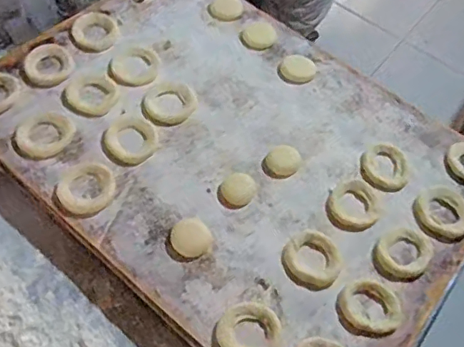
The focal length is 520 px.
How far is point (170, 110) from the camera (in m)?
0.648
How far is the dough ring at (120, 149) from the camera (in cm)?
60.6
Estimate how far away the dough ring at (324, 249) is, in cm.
53.8
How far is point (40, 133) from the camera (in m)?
0.613
